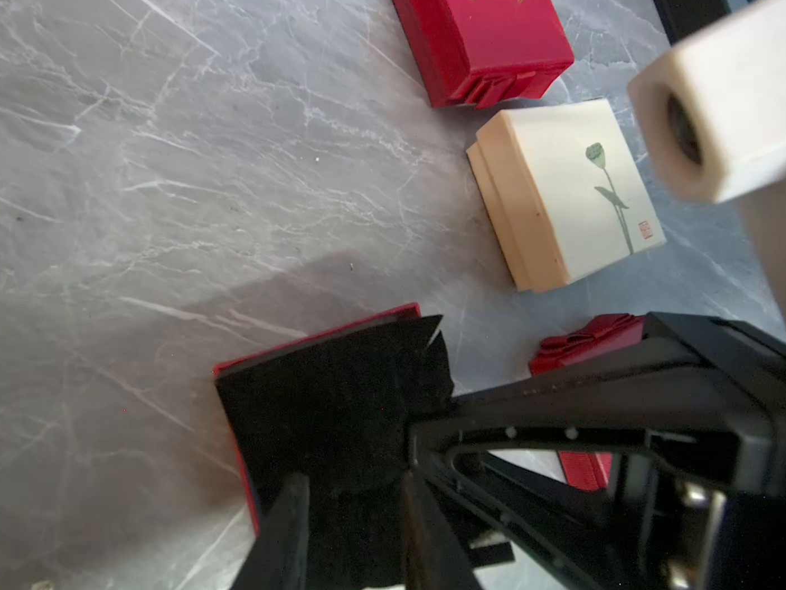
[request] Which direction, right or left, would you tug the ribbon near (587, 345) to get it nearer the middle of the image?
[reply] left
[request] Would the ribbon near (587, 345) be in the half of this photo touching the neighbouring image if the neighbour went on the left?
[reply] no
